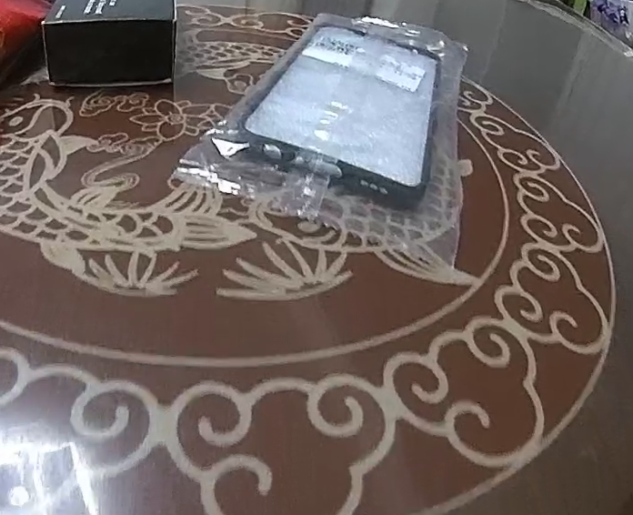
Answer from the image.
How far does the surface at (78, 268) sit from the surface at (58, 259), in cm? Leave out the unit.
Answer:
0.8
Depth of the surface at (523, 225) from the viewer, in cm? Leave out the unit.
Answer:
22.5
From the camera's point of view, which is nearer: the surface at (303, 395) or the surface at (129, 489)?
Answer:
surface at (129, 489)
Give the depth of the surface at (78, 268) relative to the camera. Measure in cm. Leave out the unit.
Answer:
15.5
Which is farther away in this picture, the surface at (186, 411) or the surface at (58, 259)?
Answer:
surface at (58, 259)
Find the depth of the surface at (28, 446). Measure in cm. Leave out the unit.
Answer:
11.1
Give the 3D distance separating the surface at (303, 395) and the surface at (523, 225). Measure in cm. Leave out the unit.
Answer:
13.4
